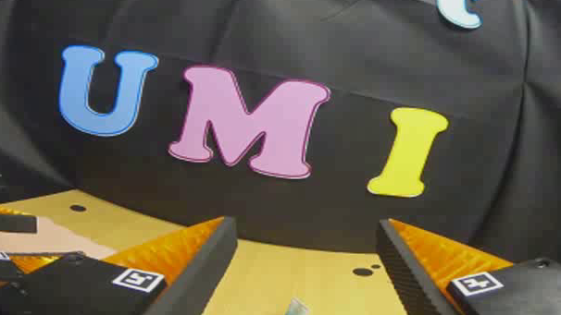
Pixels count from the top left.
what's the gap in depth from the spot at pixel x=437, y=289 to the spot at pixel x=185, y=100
About 62.4 centimeters.
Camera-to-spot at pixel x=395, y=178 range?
About 73.0 centimeters.
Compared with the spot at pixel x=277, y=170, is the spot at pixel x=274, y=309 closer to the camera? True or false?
True.
